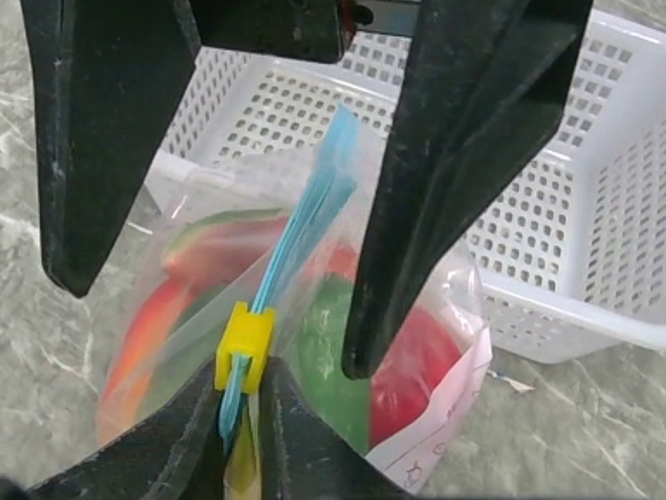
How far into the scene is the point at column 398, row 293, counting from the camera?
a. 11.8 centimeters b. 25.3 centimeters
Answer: a
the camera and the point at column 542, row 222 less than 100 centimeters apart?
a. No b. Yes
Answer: b
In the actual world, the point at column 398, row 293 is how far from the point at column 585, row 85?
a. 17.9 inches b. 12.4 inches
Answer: a
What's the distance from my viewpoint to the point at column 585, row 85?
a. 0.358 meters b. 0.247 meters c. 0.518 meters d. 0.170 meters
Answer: c
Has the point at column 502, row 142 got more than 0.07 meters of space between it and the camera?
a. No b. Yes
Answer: b
